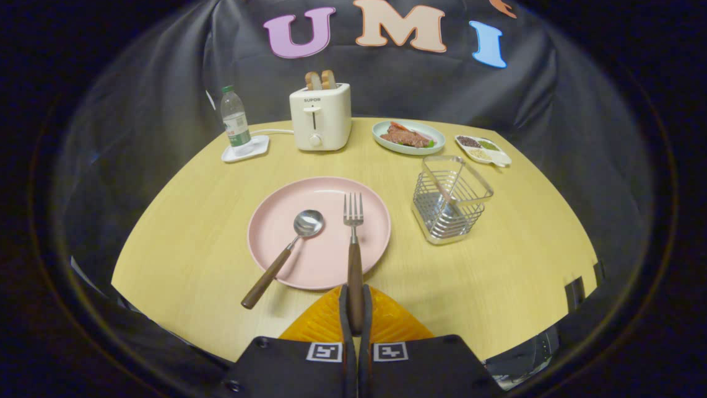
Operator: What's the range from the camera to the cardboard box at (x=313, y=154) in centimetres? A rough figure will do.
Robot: not in view
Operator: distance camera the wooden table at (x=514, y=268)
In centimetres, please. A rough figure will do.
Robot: roughly 23 cm
